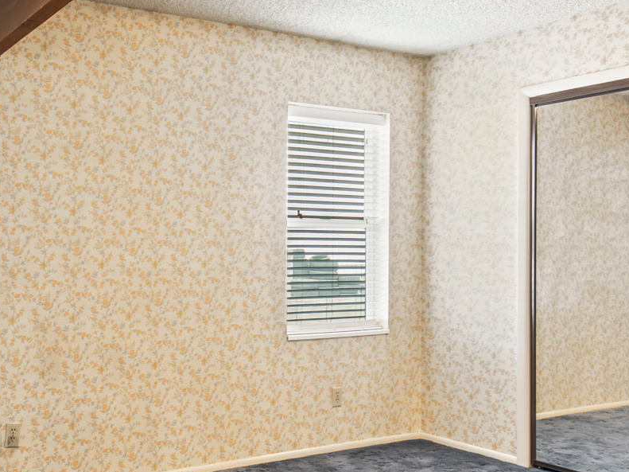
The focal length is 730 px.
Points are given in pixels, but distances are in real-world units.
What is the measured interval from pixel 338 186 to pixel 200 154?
1.06m

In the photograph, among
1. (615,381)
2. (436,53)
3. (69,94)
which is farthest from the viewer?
(436,53)

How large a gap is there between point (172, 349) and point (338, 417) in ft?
4.23

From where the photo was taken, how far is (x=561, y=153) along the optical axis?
451 centimetres

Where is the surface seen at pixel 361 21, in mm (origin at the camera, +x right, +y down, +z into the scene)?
(213, -1168, 4322)

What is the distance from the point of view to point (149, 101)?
3.83m

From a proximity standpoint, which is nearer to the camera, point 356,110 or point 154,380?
point 154,380

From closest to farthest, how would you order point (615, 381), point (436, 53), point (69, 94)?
point (69, 94)
point (615, 381)
point (436, 53)

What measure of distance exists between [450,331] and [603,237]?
103cm

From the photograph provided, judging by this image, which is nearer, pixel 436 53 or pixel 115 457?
pixel 115 457

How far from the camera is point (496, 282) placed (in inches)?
185

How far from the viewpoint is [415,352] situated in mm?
5056

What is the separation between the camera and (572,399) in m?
4.46

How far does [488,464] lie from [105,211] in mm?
2654

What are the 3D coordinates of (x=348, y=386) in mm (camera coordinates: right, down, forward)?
(186, 945, 4690)

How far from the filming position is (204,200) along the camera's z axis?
404 centimetres

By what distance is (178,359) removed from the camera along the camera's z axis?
12.8 feet

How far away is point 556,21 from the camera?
450cm

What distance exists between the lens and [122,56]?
3.73 meters

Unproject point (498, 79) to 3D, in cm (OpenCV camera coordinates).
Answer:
(101, -90, 476)

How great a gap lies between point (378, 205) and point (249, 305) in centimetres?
122

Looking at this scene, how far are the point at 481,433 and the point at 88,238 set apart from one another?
269cm

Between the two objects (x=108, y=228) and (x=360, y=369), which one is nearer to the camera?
(x=108, y=228)
